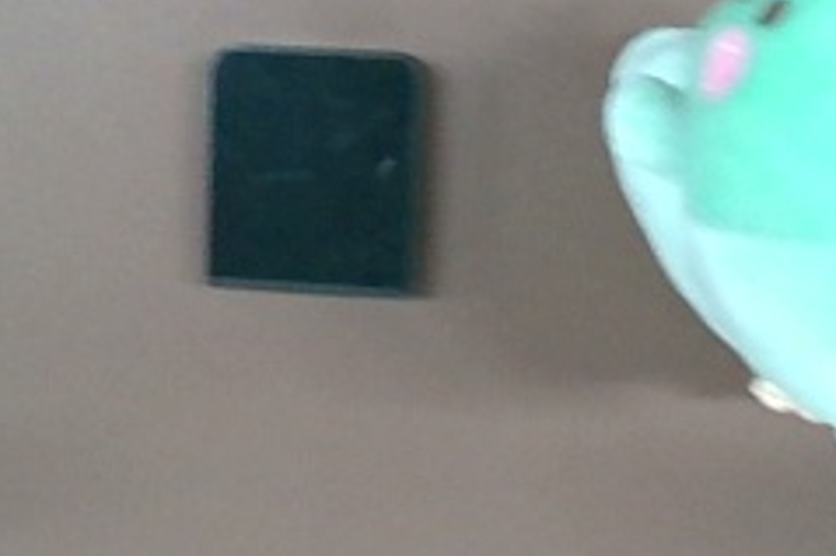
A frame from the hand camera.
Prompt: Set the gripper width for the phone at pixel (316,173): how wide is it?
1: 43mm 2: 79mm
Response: 2

